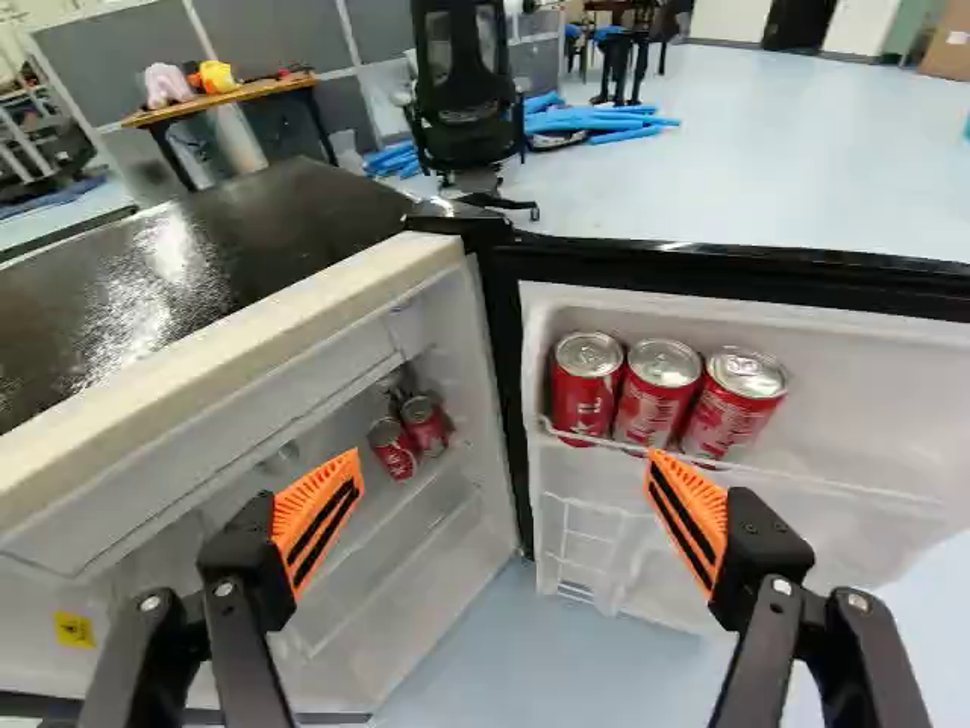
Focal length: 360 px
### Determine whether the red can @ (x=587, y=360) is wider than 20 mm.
Yep

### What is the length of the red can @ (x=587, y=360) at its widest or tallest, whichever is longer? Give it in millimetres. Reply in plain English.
88 mm end to end.

